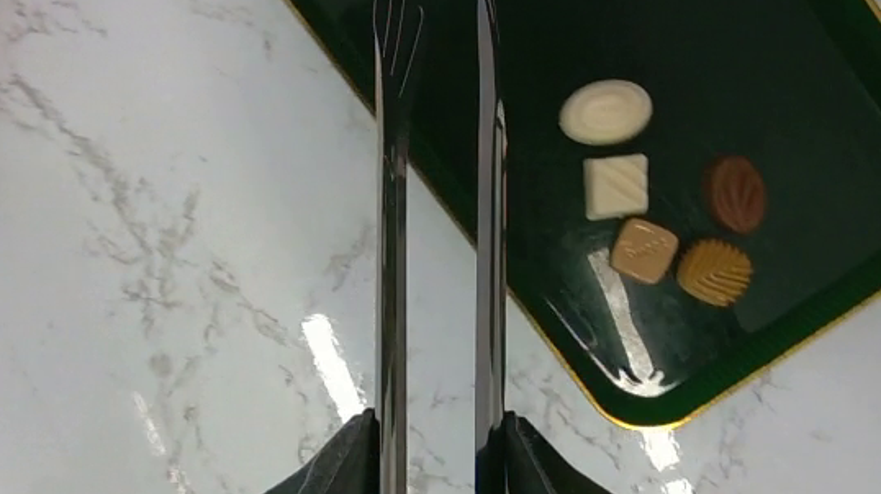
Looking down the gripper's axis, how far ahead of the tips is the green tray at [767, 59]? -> 187 millimetres
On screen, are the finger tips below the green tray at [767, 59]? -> yes
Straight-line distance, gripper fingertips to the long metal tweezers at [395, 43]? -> 98 millimetres
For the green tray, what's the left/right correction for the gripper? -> 142 millimetres right
